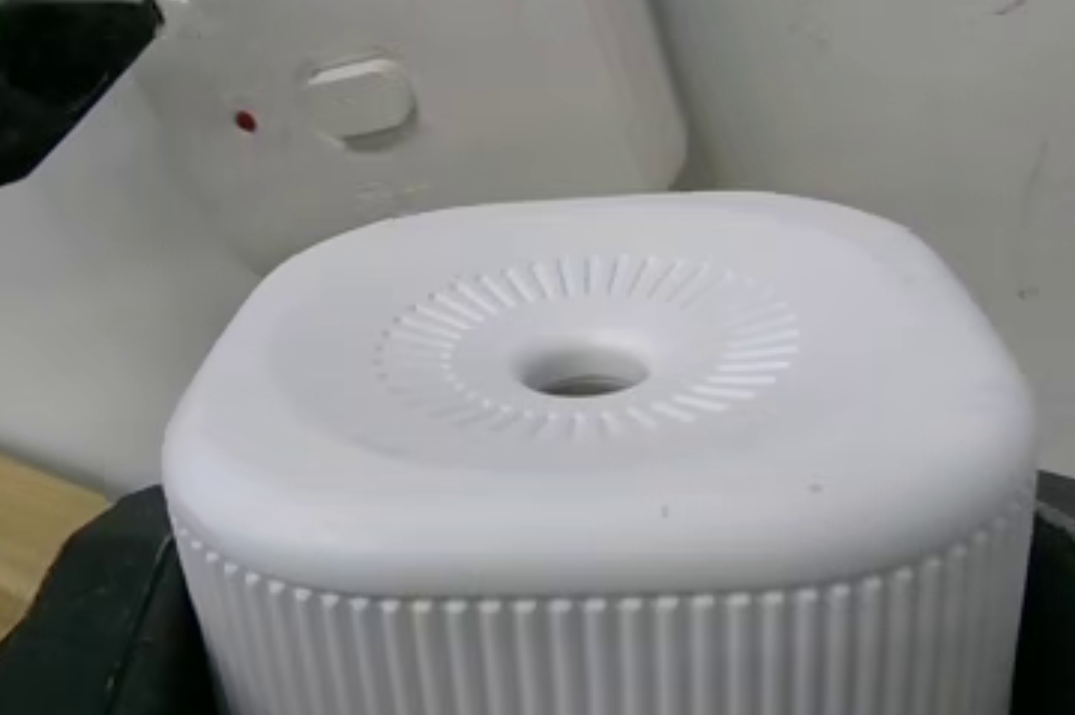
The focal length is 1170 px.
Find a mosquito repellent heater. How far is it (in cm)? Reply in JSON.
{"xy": [603, 516], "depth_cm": 6.1}
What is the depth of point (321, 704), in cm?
6.7
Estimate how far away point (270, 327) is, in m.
0.089
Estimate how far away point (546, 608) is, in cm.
6.1
